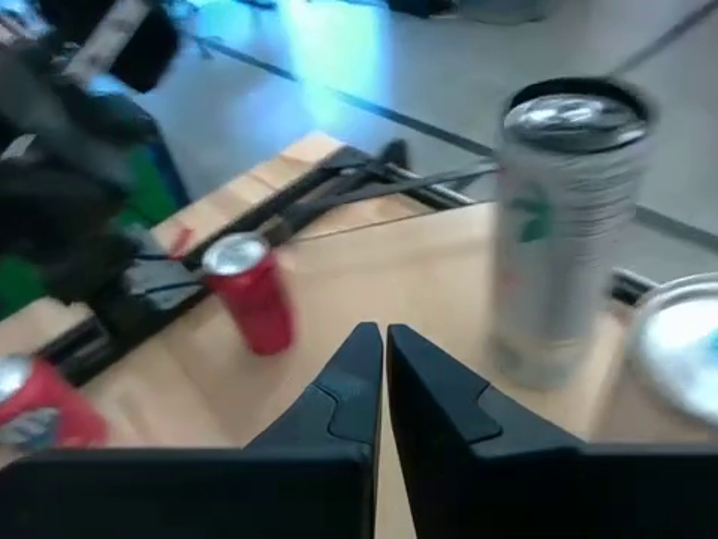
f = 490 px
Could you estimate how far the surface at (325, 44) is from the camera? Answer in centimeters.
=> approx. 317.7 cm
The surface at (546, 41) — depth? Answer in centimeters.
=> approx. 266.8 cm
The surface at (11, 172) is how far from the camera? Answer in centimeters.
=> approx. 16.8 cm
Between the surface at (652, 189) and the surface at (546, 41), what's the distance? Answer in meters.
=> approx. 1.322 m
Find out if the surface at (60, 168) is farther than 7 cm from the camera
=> yes
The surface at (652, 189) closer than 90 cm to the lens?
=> no
